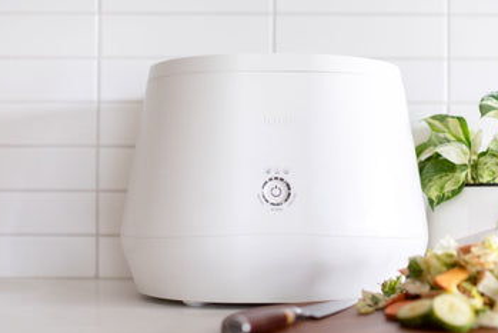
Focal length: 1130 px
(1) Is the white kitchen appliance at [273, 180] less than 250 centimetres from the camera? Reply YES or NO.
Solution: YES
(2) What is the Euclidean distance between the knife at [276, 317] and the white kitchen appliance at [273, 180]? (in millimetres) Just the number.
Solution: 215
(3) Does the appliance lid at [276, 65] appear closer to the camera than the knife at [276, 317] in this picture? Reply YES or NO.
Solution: NO
